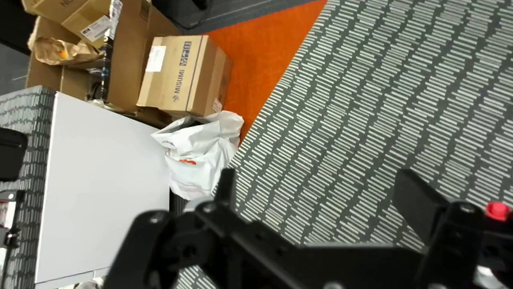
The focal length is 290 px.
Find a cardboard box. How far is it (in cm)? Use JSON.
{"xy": [184, 87], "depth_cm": 101.9}
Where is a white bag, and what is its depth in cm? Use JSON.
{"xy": [202, 145], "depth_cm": 94.8}
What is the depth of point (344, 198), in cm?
41.5
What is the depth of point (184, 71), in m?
1.035
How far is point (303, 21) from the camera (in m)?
1.112
